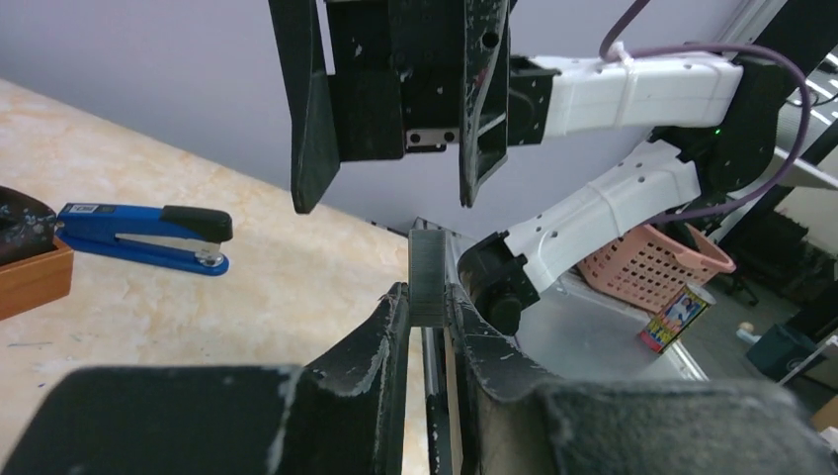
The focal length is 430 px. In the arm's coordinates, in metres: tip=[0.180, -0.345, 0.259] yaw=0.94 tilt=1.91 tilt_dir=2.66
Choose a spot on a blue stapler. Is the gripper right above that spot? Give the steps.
Blue stapler: pixel (170, 237)
Going straight down, the gripper lands at: (426, 293)
Gap right in the image ≈ -0.188 m
Gap up in the image ≈ 0.248 m
Image right, in the arm's axes = (cos(yaw), sin(yaw)) = (cos(0.94), sin(0.94)) = (0.590, 0.808)
Image up, in the arm's axes = (-sin(yaw), cos(yaw)) = (-0.808, 0.590)
Move = gap right × image right + gap up × image up = -0.188 × (0.590, 0.808) + 0.248 × (-0.808, 0.590) = (-0.311, -0.006) m
New position = tip + move = (0.180, -0.345) + (-0.311, -0.006) = (-0.131, -0.351) m
Distance to move = √((-0.311)² + (-0.006)²) = 0.311 m
Lined up (within 0.02 m)? 0.311 ≥ 0.02, so no
